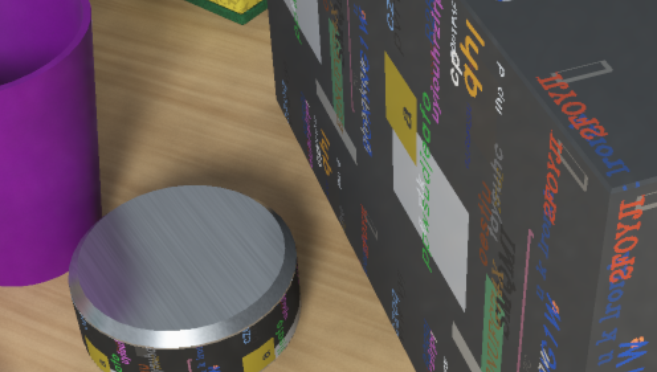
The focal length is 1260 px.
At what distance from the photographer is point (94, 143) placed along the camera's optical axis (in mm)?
490

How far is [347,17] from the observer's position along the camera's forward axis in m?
0.430

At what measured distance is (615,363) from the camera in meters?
0.303

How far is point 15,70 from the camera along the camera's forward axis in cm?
51.5

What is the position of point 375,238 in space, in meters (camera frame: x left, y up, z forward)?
(-0.018, -0.020, 0.469)

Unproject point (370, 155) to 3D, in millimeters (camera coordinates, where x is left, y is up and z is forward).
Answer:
(-15, 11, 446)

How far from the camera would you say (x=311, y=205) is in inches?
20.97

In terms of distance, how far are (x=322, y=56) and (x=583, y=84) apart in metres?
0.199

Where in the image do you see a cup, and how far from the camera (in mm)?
(0, 140), 444 mm

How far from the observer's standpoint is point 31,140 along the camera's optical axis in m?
0.451

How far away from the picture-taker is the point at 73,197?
48.6cm

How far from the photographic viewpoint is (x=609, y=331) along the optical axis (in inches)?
11.57
